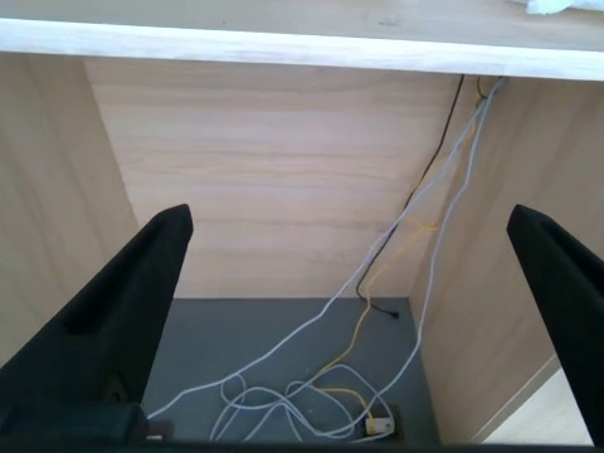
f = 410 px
Length of the straight line joining the spot at column 487, row 35 and the spot at column 496, row 277? I need it in millimetres.
Answer:
Around 551 millimeters.
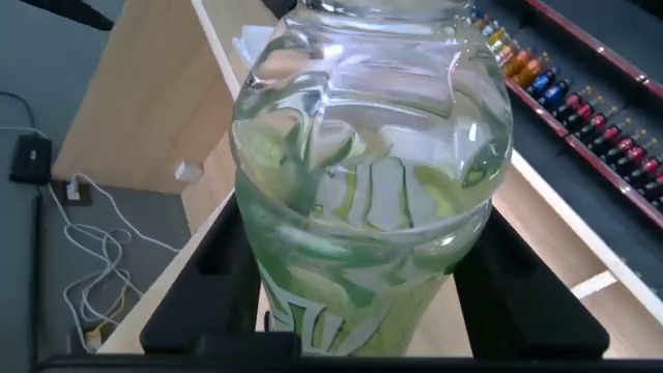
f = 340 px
Length of the straight line joining the spot at column 87, row 113 and the spot at column 39, row 331? I need it in millimetres.
Answer:
Around 638 millimeters.
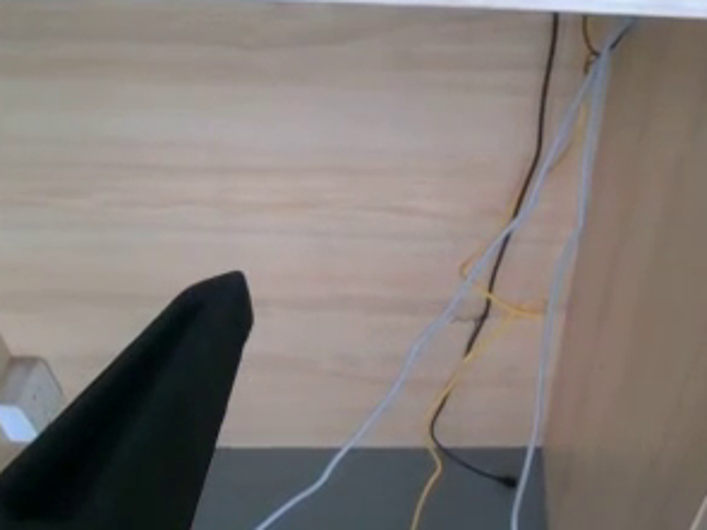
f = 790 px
Length of the straight line joining the spot at column 17, row 238 and the spot at column 322, row 483? I need it in millimetres.
Answer:
Around 499 millimeters.
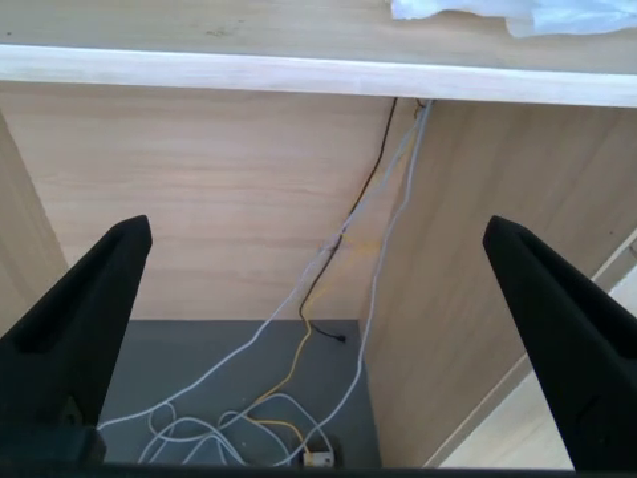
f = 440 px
Length of the straight line joining the spot at column 303, row 282 and the spot at column 114, row 408? I need it in millimetres.
Answer:
Around 531 millimeters.
